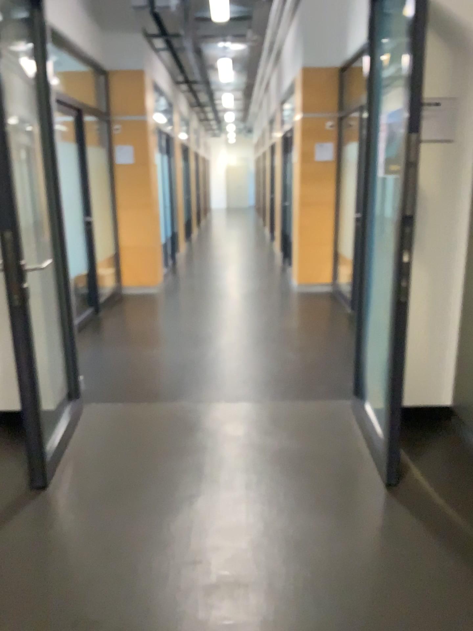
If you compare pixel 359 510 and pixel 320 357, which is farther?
pixel 320 357

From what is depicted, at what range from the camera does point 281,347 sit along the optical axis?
4.52 metres

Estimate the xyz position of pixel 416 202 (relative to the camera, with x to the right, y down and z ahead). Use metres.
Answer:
(0.77, -0.48, 2.31)

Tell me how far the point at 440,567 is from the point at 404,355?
863mm

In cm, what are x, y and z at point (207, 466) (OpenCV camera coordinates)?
(-16, 77, 271)

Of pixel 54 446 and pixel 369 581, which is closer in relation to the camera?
pixel 369 581

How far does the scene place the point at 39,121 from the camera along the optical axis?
2500 millimetres

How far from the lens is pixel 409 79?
2090 mm

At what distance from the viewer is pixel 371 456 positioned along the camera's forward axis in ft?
8.93

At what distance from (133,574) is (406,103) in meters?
2.09

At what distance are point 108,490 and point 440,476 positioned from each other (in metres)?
1.60

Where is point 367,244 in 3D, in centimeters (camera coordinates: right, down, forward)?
(73, -39, 302)

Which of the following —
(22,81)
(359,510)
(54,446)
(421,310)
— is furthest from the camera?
(421,310)

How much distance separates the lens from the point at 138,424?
317 cm

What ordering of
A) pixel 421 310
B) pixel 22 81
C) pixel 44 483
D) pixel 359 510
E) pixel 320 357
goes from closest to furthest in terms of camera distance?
pixel 22 81 → pixel 359 510 → pixel 44 483 → pixel 421 310 → pixel 320 357

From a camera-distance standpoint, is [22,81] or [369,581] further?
[22,81]

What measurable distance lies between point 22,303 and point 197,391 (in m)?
1.59

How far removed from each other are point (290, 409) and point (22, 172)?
6.73ft

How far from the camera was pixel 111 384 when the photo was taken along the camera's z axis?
377 cm

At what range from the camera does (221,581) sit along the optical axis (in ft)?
6.36

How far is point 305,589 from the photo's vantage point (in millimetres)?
1900

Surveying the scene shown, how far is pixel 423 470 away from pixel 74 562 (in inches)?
65.7

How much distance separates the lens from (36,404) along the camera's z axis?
2457mm
